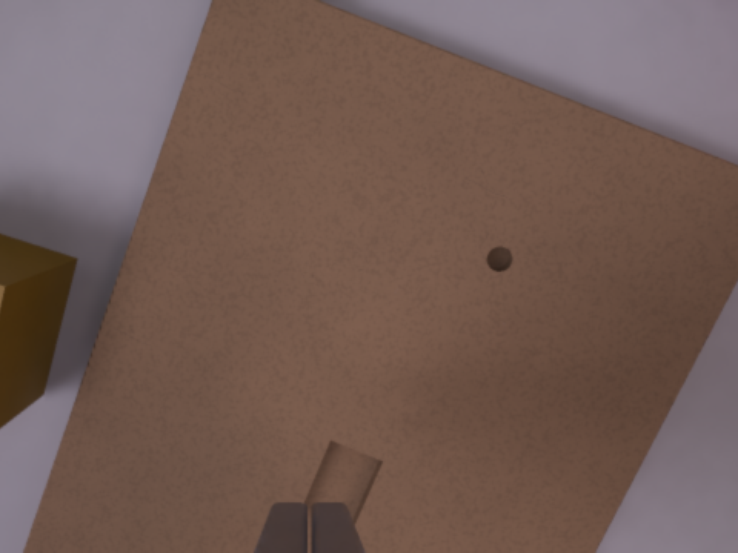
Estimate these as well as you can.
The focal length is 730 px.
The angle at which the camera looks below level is 80°.
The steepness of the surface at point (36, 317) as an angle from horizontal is 90°.
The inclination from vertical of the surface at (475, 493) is 90°.
